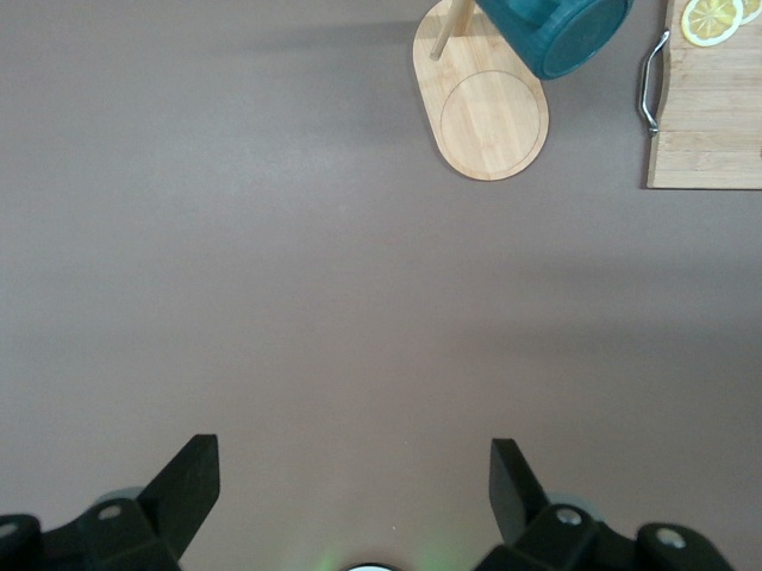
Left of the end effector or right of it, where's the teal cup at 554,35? Right.
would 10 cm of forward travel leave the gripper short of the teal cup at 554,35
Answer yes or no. Yes.
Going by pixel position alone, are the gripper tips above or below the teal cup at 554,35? Below.
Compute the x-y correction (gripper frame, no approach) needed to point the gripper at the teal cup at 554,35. Right: 12.3 cm, then up: 21.9 cm.
